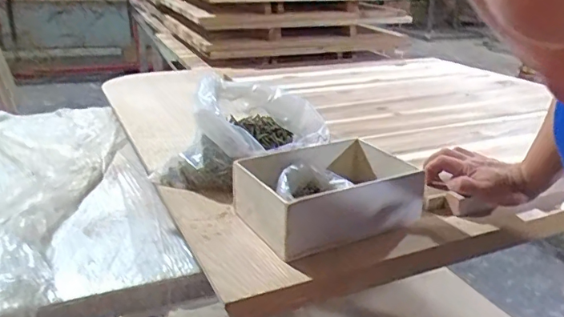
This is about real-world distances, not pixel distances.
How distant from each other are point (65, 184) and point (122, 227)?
145 millimetres

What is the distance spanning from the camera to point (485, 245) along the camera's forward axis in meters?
0.59

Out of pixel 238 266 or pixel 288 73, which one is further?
pixel 288 73

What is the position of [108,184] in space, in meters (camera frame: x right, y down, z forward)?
(-0.296, 0.044, 0.856)

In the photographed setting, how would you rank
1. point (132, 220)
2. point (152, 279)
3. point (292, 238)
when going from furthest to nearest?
1. point (132, 220)
2. point (152, 279)
3. point (292, 238)

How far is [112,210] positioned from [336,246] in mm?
376

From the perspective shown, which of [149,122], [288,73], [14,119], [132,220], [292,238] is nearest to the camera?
[292,238]

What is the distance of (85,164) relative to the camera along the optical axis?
34.83 inches

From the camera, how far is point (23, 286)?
56.3 centimetres

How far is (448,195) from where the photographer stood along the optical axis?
0.65 m

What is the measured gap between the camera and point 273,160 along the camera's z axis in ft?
2.05

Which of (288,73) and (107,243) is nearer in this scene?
(107,243)

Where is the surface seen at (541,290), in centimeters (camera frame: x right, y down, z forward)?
(92.7, 47.0, 178.9)

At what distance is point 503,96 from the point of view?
115.1cm

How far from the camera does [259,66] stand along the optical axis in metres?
1.50

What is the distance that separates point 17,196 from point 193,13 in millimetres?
925

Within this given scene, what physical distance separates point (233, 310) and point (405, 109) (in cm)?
70.8

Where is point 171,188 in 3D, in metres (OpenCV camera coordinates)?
(-0.152, 0.041, 0.692)

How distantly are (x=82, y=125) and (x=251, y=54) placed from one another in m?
0.61

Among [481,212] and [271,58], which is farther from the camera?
[271,58]

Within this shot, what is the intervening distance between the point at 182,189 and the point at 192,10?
3.174ft

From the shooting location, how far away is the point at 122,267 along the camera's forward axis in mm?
620

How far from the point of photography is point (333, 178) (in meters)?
0.64
